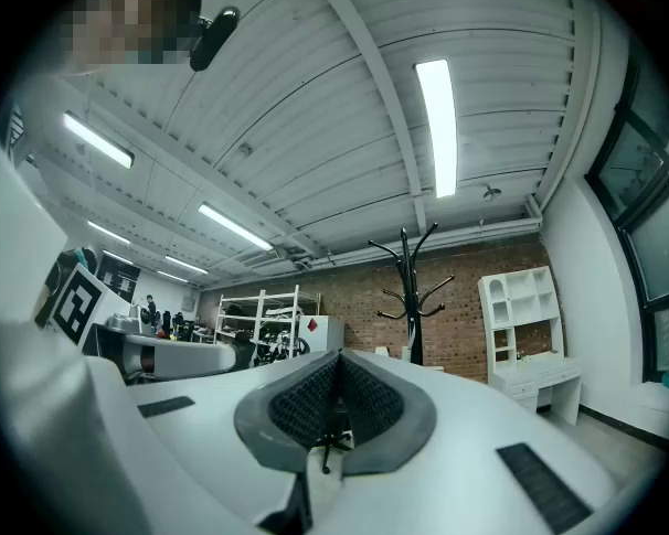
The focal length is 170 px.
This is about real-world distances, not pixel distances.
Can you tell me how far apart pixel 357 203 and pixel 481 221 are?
1.703m

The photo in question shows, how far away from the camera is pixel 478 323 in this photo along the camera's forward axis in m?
1.745

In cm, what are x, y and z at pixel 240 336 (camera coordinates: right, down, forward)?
(-170.8, 125.2, 265.5)

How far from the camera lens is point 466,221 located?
7.053 ft

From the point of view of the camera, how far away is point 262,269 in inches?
156.77

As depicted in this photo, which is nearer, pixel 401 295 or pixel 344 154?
pixel 344 154

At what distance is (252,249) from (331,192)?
2288 mm

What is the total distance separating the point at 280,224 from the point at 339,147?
4.915 ft

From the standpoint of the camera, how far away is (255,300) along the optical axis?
3.474 metres

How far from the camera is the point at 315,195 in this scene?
2.063 meters

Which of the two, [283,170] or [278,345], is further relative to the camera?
[278,345]

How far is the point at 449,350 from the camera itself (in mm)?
1851

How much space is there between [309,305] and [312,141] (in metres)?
2.744

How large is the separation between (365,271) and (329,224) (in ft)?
3.423

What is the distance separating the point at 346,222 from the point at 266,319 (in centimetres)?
221.8

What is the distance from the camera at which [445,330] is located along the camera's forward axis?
1.969 meters

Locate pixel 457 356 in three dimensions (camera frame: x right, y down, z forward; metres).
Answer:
(1.657, 1.213, 1.769)

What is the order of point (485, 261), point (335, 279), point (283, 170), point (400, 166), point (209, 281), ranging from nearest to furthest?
point (400, 166)
point (283, 170)
point (485, 261)
point (335, 279)
point (209, 281)

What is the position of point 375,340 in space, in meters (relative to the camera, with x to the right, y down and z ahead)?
(0.646, 1.146, 2.441)

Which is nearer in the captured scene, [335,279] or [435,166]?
[435,166]

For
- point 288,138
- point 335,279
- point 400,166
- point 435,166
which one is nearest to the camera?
point 435,166

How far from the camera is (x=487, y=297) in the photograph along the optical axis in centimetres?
156.3

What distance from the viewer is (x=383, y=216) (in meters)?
2.351
